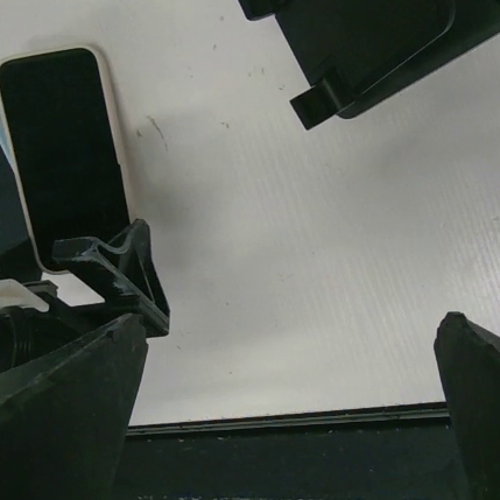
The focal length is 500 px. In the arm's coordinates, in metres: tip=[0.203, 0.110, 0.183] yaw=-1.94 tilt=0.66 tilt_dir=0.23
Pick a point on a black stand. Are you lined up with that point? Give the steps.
Black stand: pixel (377, 29)
Where the gripper would land, going straight down: (410, 200)
Offset right in the picture: about 0.002 m
Offset up in the picture: about 0.084 m
Picture right, in the arm's axes = (cos(yaw), sin(yaw)) = (cos(-1.94), sin(-1.94)) = (-0.361, -0.933)
Picture up, in the arm's axes = (-sin(yaw), cos(yaw)) = (0.933, -0.361)
Move = offset right * picture right + offset up * picture up = 0.002 * (-0.361, -0.933) + 0.084 * (0.933, -0.361) = (0.078, -0.032) m
Target = tip + move = (0.203, 0.110) + (0.078, -0.032) = (0.281, 0.078) m
Distance to move = sqrt(0.078^2 + (-0.032)^2) = 0.084 m
Lined up (within 0.02 m)? 0.084 >= 0.02, so no
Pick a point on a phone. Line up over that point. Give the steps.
Phone: pixel (54, 84)
Where the gripper would land, going straight down: (410, 200)
Offset right in the picture: about -0.256 m
Offset up in the picture: about 0.064 m
Picture right, in the arm's axes = (cos(yaw), sin(yaw)) = (cos(-1.94), sin(-1.94)) = (-0.361, -0.933)
Picture up, in the arm's axes = (-sin(yaw), cos(yaw)) = (0.933, -0.361)
Move = offset right * picture right + offset up * picture up = -0.256 * (-0.361, -0.933) + 0.064 * (0.933, -0.361) = (0.152, 0.216) m
Target = tip + move = (0.203, 0.110) + (0.152, 0.216) = (0.355, 0.326) m
Distance to move = sqrt(0.152^2 + 0.216^2) = 0.264 m
Already lined up (within 0.02 m)? 0.264 >= 0.02, so no
